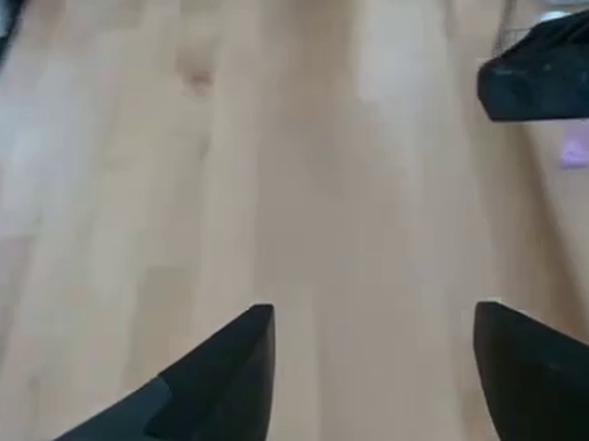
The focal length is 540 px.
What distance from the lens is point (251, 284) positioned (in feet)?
1.378

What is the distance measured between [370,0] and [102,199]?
355 millimetres

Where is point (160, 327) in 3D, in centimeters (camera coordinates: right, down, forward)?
(-10.1, 8.1, 41.1)

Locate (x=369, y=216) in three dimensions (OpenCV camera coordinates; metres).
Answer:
(0.062, -0.003, 0.441)

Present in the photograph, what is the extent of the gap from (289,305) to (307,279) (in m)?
0.026

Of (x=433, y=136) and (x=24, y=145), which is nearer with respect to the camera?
(x=433, y=136)

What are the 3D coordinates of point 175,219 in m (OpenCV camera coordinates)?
(-0.100, -0.001, 0.462)

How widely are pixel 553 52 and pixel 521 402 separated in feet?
0.366

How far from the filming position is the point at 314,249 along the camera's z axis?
43.1cm

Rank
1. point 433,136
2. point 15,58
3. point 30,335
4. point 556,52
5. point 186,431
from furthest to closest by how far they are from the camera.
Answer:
point 15,58 → point 433,136 → point 30,335 → point 556,52 → point 186,431

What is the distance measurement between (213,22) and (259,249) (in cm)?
29.8

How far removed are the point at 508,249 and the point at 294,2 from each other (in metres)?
0.369

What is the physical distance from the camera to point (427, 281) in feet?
1.323

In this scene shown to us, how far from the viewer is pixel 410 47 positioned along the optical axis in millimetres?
543

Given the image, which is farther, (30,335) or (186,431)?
(30,335)

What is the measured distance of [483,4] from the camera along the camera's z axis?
1.858 feet

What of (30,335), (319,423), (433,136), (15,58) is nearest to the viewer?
(319,423)

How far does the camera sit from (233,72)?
1.811 feet

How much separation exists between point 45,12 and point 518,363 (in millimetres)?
699

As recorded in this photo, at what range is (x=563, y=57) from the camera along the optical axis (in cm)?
14.9

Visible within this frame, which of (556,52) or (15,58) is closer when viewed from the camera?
(556,52)

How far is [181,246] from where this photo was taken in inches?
17.59

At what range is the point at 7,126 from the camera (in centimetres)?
54.8
